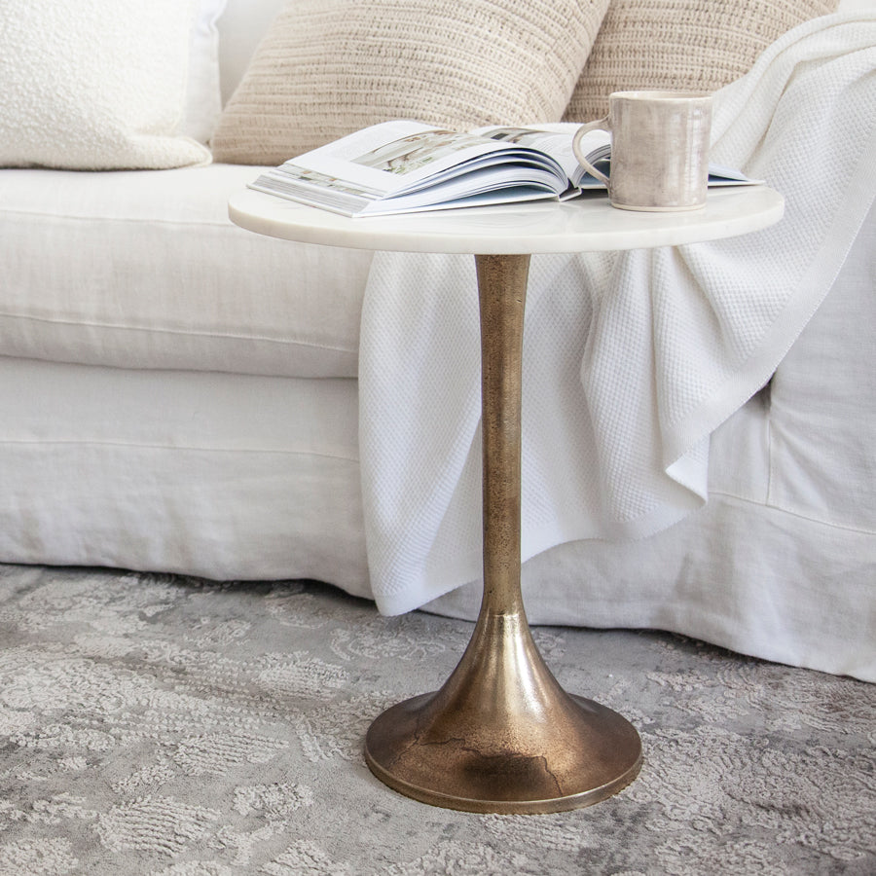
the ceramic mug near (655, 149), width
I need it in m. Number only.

0.09

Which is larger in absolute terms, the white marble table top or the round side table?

round side table

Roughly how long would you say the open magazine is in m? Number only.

0.41

